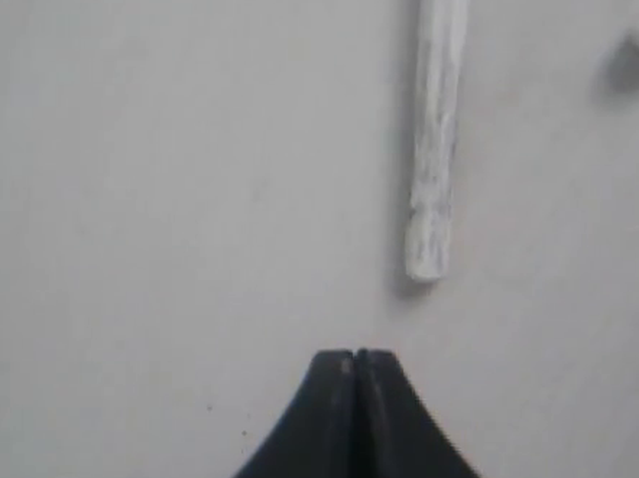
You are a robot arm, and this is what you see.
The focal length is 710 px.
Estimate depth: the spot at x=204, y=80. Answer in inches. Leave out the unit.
9.6
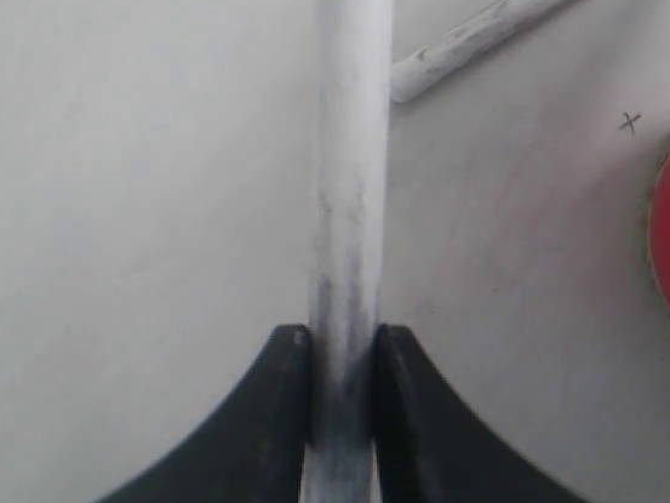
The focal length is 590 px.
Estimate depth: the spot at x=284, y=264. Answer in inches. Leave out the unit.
9.6
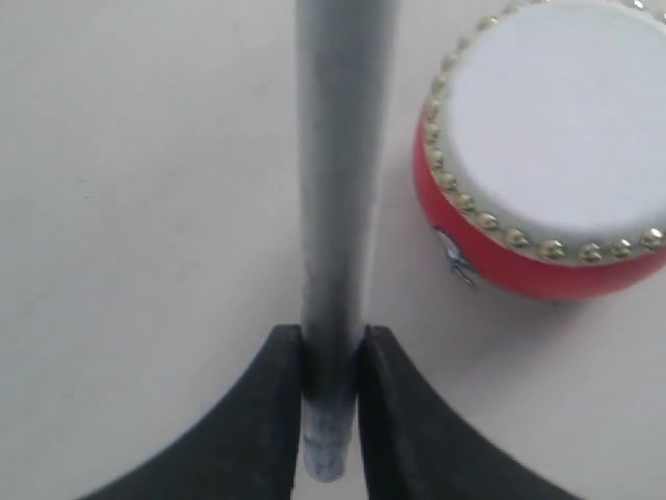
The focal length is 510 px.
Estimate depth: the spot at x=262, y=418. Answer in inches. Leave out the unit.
3.0
